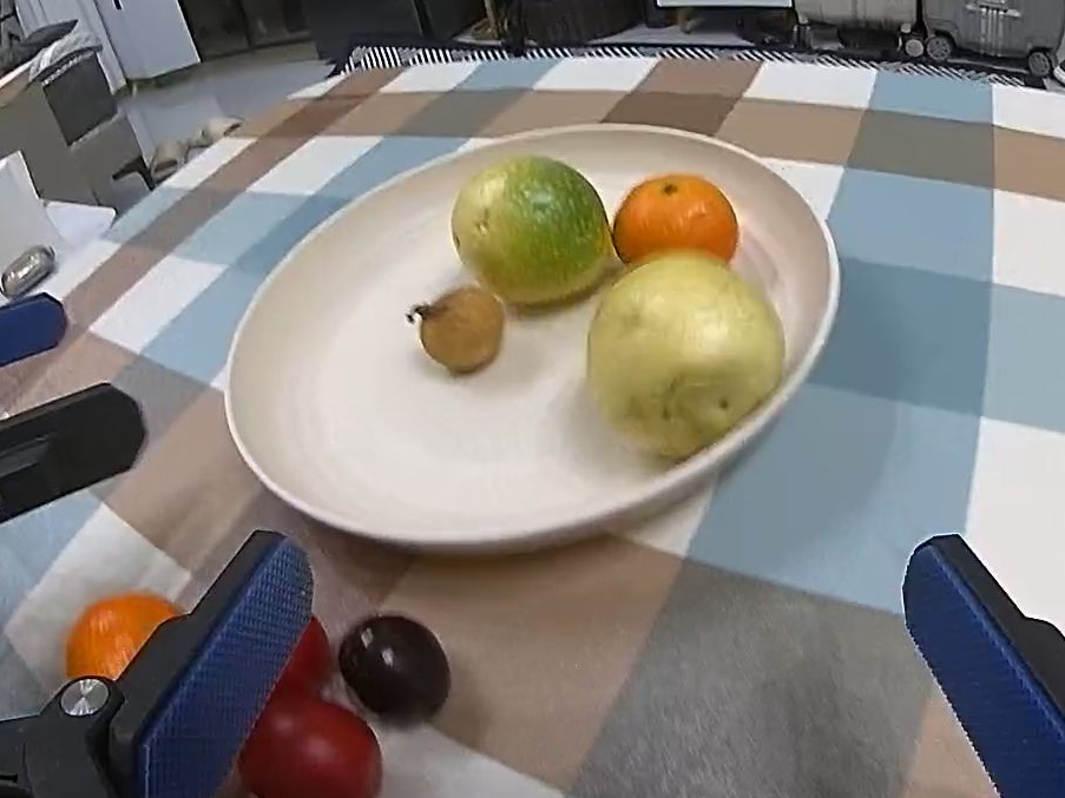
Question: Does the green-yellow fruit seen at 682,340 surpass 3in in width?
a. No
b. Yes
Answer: a

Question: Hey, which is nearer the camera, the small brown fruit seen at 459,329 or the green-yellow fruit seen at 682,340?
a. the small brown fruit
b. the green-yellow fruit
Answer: b

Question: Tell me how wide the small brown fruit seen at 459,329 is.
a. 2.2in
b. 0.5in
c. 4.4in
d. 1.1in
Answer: d

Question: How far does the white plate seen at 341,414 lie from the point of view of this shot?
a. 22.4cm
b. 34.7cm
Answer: a

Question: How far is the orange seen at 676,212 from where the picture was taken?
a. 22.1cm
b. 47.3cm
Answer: a

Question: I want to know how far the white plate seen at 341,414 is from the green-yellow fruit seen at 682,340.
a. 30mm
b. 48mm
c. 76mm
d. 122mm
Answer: d

